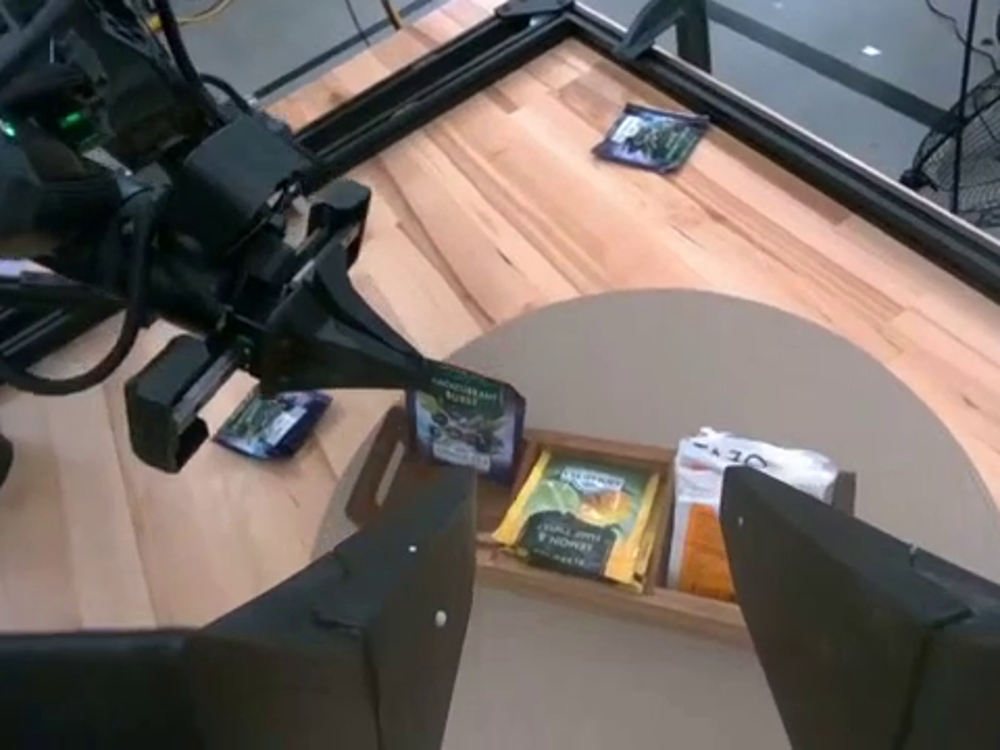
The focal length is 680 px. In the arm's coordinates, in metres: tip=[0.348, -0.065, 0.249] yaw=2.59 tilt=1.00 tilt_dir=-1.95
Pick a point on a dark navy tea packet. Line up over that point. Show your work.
Dark navy tea packet: pixel (463, 423)
Where the gripper would land: (707, 730)
Gap right in the picture: about -0.100 m
Gap up in the picture: about 0.134 m
Picture right, in the arm's axes = (cos(yaw), sin(yaw)) = (cos(2.59), sin(2.59)) = (-0.852, 0.524)
Picture up, in the arm's axes = (-sin(yaw), cos(yaw)) = (-0.524, -0.852)
Move = gap right * picture right + gap up * picture up = -0.100 * (-0.852, 0.524) + 0.134 * (-0.524, -0.852) = (0.015, -0.167) m
New position = tip + move = (0.348, -0.065) + (0.015, -0.167) = (0.363, -0.232) m
Length of the move = sqrt(0.015^2 + (-0.167)^2) = 0.168 m
Lined up to begin with (within 0.02 m)? 0.168 >= 0.02, so no
